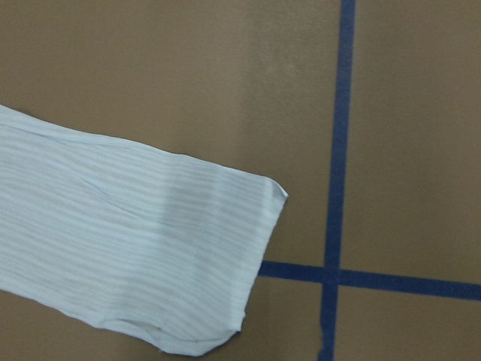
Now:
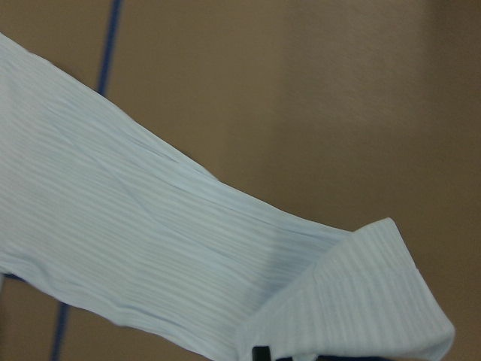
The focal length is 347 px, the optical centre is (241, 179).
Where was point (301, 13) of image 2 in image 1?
out of view
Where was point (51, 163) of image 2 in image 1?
out of view
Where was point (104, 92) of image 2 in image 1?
out of view
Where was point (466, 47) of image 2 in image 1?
out of view
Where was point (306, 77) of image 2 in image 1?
out of view
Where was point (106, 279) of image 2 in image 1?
out of view
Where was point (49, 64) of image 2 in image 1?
out of view
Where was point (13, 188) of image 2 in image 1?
out of view
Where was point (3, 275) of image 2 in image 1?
out of view
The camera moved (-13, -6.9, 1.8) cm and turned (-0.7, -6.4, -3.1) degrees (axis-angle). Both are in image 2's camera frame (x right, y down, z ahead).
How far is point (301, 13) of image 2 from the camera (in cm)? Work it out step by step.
In image 1: out of view, so can't triangulate
Depth by eye ≈ 25.4 cm
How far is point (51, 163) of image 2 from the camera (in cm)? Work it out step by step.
In image 1: out of view, so can't triangulate
Depth by eye ≈ 27.9 cm
